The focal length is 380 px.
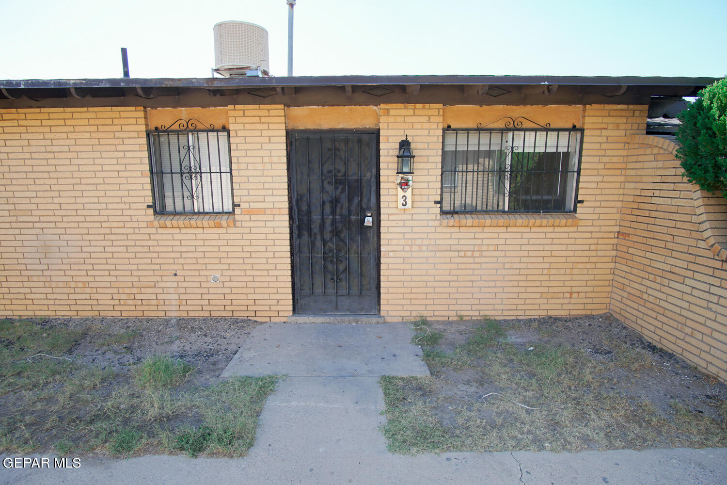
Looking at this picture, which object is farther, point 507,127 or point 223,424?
point 507,127

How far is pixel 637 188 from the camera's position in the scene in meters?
4.32

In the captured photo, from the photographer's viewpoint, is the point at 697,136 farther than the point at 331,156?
No

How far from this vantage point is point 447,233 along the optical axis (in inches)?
179

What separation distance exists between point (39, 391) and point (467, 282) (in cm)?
435

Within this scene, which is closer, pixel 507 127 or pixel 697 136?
pixel 697 136

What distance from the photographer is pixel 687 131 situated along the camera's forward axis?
3441 mm

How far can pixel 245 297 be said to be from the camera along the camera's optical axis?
15.5ft

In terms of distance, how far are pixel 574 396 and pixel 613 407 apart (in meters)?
0.27

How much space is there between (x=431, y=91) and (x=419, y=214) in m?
1.39

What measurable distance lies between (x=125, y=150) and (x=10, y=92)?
1.24 meters

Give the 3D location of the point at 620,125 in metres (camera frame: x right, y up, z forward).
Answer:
(2.97, 1.36, 4.41)

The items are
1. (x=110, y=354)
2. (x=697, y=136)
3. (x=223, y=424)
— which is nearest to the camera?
(x=223, y=424)

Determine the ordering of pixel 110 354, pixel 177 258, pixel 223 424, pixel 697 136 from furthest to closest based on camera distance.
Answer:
1. pixel 177 258
2. pixel 110 354
3. pixel 697 136
4. pixel 223 424

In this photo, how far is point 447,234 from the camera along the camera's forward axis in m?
4.55

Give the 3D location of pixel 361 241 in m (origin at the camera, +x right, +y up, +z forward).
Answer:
(-0.03, 0.01, 4.68)

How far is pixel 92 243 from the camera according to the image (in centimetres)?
466

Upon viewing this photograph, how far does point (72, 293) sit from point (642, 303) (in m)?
6.76

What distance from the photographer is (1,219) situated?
4652 mm

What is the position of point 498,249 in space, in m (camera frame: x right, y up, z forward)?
(1.63, -0.08, 4.60)

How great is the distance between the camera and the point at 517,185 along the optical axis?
4.66 metres

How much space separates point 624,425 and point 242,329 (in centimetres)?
380

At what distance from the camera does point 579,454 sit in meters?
2.53
